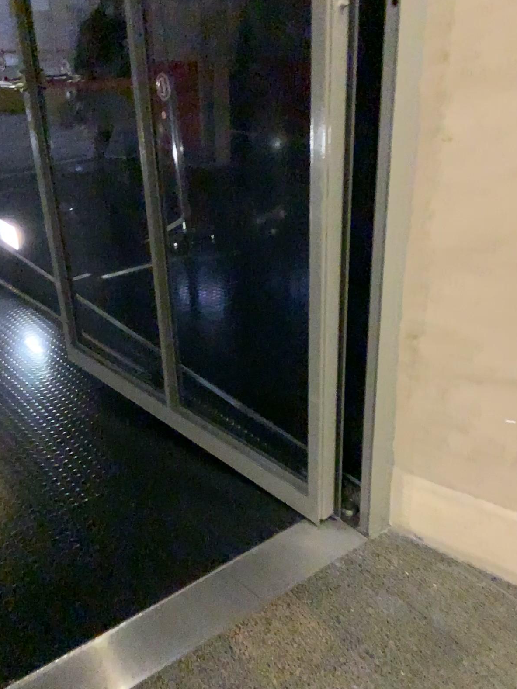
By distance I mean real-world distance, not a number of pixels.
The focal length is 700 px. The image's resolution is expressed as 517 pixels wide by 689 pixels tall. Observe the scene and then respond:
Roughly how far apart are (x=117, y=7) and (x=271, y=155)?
23.5 inches

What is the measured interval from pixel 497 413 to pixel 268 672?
0.76m

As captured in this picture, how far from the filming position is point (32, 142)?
96.6 inches

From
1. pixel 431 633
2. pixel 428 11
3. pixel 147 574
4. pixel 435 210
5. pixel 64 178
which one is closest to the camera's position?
pixel 428 11

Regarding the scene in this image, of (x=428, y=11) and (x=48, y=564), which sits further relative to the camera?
(x=48, y=564)

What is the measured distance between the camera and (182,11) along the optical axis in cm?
186

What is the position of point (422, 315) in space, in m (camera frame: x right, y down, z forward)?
(0.37, -0.07, 1.57)

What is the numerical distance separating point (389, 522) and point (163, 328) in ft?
3.02

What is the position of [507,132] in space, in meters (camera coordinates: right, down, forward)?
(0.47, -0.40, 1.30)

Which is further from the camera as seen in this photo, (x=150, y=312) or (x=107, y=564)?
(x=150, y=312)

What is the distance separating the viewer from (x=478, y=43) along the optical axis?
1.27 meters

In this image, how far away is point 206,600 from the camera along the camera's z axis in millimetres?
1677

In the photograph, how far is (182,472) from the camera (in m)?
2.16

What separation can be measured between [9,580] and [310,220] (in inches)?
45.7

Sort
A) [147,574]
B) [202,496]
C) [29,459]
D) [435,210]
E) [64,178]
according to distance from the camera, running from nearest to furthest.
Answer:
1. [435,210]
2. [147,574]
3. [202,496]
4. [29,459]
5. [64,178]

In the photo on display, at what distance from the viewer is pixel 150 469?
2.19 meters

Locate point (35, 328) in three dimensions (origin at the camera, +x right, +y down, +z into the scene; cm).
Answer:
(-108, -8, 342)

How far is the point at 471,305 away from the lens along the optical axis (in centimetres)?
149

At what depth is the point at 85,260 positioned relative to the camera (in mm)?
2905

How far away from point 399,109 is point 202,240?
739 mm

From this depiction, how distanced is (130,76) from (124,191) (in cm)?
51

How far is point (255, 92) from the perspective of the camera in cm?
177

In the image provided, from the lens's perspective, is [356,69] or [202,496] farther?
[202,496]
